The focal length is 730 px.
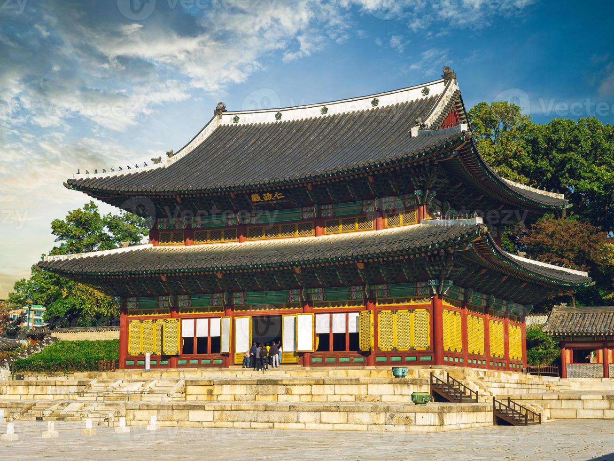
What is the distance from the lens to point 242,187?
115ft

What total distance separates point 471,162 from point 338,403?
1258cm

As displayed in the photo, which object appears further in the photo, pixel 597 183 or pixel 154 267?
pixel 597 183

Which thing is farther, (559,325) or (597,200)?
(597,200)

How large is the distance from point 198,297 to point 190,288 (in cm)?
63

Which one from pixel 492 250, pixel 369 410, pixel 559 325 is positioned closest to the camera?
pixel 369 410

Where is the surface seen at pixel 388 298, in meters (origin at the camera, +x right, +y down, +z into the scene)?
(3.58, 3.00, 31.90)

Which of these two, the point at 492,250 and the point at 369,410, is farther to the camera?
the point at 492,250

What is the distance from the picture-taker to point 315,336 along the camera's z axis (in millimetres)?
33045

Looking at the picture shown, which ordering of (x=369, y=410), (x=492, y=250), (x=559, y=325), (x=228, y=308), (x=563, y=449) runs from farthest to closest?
(x=559, y=325) → (x=228, y=308) → (x=492, y=250) → (x=369, y=410) → (x=563, y=449)

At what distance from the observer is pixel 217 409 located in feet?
78.4

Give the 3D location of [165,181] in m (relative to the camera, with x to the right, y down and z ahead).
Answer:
(-7.47, -2.57, 38.17)

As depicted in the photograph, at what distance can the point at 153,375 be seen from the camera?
112 ft

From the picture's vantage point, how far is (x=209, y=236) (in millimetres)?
38063

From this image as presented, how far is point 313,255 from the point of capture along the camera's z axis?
1249 inches

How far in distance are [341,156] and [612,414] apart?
1711cm

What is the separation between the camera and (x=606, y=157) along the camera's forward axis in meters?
61.7

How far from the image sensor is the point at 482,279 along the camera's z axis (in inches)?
1318

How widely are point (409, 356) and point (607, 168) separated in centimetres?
3774

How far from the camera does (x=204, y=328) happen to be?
3563cm

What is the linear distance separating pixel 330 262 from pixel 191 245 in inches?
396

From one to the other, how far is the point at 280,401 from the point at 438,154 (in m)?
12.0

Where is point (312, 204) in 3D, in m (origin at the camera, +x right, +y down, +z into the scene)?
(0.28, -1.29, 35.82)
